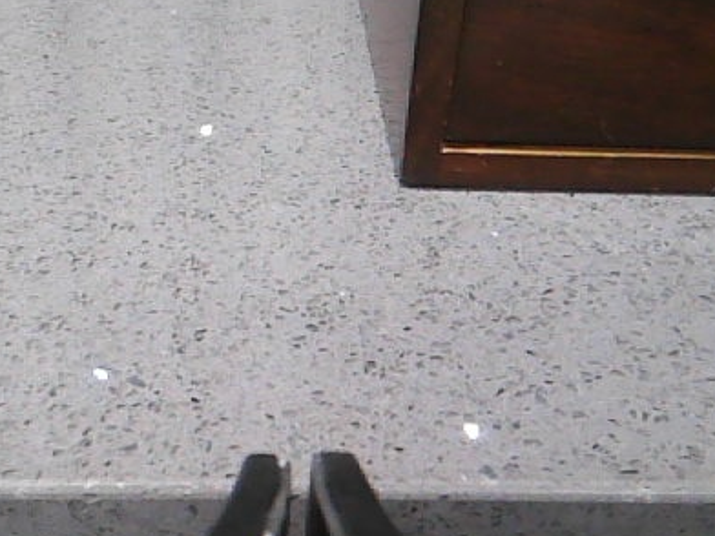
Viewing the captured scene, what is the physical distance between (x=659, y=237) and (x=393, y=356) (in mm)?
100

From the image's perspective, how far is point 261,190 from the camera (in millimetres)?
280

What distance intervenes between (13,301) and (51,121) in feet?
0.345

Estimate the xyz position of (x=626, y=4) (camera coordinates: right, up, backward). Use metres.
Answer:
(0.075, 0.074, -0.258)

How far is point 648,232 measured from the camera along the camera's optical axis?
273 mm

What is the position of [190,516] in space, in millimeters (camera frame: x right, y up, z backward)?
(-34, -51, -182)

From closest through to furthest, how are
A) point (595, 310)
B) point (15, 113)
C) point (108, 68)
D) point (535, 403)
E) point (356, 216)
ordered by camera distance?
point (535, 403)
point (595, 310)
point (356, 216)
point (15, 113)
point (108, 68)

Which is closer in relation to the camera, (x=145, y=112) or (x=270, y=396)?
(x=270, y=396)

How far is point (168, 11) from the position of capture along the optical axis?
1.345 ft

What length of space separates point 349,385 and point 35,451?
0.231 ft

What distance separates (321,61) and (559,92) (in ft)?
0.419

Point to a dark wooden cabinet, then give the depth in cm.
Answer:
(447, 81), 27.0 cm

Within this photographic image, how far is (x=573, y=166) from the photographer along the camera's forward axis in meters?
0.284

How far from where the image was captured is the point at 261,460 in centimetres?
10.5

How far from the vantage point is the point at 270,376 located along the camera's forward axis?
0.210m

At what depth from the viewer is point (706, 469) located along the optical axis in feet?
0.644

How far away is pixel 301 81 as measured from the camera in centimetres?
35.2

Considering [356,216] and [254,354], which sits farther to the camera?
[356,216]
